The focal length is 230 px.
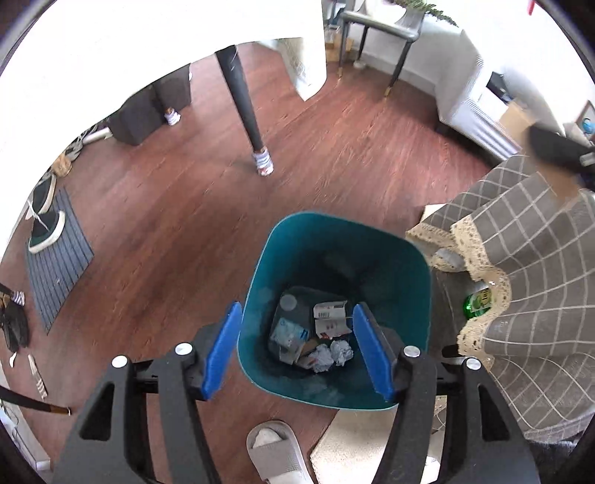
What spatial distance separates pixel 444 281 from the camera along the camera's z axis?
0.43 metres

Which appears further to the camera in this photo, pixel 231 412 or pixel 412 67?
pixel 412 67

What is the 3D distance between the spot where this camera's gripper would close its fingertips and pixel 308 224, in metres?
0.19

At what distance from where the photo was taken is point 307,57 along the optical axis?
12.57 inches

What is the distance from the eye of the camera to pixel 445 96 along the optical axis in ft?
2.45

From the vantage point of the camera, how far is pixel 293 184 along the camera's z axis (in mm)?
668

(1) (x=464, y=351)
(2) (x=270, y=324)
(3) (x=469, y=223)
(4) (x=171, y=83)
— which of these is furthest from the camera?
(4) (x=171, y=83)

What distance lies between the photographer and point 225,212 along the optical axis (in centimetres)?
60.9

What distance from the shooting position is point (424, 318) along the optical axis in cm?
25.1

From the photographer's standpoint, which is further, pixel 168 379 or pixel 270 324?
pixel 270 324

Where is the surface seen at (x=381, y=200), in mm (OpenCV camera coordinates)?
(267, -144, 670)

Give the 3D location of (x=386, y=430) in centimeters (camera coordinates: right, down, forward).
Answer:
(22.2, 44.7, 39.2)

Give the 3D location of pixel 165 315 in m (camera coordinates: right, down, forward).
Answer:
(-0.321, 0.167, 0.479)

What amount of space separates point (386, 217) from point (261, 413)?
623 mm

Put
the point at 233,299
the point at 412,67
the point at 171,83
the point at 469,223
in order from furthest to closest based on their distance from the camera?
the point at 412,67, the point at 171,83, the point at 233,299, the point at 469,223

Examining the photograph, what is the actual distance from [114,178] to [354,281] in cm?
88.9

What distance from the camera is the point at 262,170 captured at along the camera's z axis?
0.66 meters

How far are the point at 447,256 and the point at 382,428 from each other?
17.27 inches

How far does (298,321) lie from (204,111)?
3.007 feet

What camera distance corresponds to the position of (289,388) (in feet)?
0.80

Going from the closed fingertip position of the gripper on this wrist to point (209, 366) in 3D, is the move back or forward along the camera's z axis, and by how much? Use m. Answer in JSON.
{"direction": "back", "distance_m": 0.062}

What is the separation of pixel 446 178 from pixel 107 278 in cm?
125.4

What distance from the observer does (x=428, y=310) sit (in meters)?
0.25

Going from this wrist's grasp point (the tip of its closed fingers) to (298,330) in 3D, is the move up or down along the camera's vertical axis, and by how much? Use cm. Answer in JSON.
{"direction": "down", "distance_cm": 14.7}

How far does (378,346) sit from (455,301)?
0.48 metres

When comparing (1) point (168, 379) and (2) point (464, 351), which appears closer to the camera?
(1) point (168, 379)

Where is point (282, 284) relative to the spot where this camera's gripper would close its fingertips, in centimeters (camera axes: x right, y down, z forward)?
(-2.8, 4.3, 34.2)
